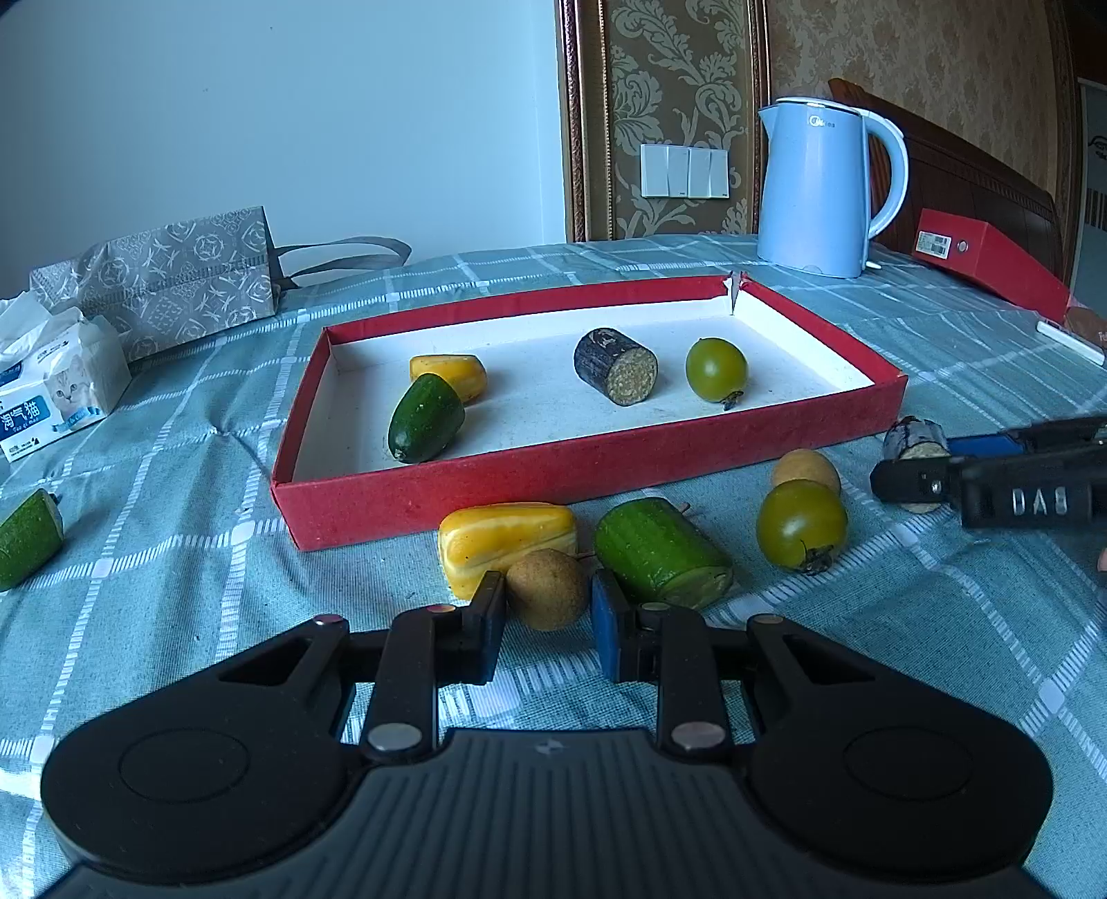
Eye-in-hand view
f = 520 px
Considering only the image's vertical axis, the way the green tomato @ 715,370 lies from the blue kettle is down.
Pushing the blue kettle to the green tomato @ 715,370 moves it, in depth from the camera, closer
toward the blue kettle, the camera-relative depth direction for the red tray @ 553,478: farther
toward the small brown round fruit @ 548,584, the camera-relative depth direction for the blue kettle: closer
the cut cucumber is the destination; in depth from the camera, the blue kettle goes closer
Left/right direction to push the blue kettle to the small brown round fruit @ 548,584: left.
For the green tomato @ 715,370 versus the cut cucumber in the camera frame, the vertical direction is up.
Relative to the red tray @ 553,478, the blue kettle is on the right in the image.
